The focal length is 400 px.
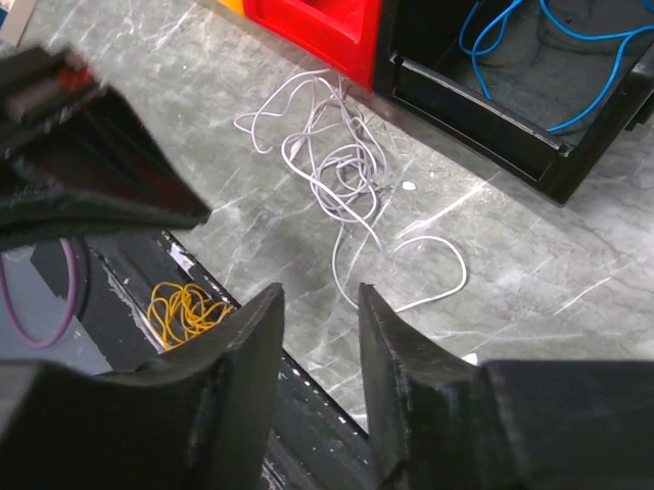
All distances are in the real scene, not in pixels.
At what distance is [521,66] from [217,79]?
9.00 inches

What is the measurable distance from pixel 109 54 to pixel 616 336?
476mm

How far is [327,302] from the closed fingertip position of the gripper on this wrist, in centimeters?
11.0

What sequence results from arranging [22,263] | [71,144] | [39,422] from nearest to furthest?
1. [39,422]
2. [71,144]
3. [22,263]

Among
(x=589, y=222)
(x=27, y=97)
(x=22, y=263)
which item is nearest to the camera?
(x=27, y=97)

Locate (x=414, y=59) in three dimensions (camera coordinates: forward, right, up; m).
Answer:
(0.222, 0.044, 0.102)

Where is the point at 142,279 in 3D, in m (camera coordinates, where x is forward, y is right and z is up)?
(0.331, -0.159, -0.030)

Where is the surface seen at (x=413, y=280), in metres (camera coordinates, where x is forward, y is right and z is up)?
(0.236, 0.046, -0.022)

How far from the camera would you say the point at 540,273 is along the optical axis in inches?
8.16

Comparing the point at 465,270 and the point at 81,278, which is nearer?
the point at 465,270

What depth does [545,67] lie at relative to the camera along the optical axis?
217mm

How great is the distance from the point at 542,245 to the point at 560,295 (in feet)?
0.088

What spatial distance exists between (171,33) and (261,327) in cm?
35.3

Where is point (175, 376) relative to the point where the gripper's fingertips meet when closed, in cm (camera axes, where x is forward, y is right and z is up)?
(-8.4, -2.1, -0.3)

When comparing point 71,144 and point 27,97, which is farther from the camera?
point 71,144

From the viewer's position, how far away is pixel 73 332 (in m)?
0.358

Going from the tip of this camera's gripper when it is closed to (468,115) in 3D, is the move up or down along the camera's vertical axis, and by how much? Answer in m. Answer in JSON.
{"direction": "up", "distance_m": 0.080}

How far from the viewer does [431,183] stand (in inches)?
9.37

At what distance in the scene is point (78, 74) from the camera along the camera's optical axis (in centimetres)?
17.7

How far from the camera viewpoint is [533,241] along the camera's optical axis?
21.0cm

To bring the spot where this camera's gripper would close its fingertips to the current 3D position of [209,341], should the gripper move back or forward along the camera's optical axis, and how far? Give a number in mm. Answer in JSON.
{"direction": "back", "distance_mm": 59}

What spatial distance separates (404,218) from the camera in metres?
0.243

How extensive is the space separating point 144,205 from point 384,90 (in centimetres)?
13.9

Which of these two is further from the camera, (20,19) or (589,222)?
(20,19)

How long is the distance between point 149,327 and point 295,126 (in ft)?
0.638

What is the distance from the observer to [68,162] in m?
0.171

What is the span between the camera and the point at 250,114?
1.003 ft
